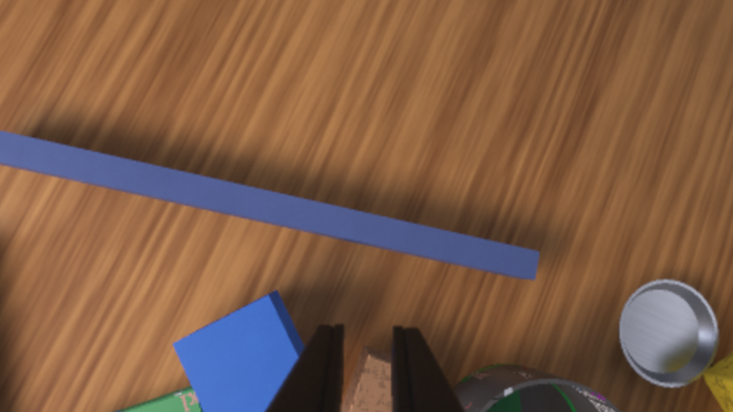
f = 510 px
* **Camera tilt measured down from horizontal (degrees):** 82 deg
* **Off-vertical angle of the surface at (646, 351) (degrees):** 90 deg
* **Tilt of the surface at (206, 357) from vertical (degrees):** 90 deg
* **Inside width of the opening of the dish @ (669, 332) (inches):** 2 inches
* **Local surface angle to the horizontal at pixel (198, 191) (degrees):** 0 deg
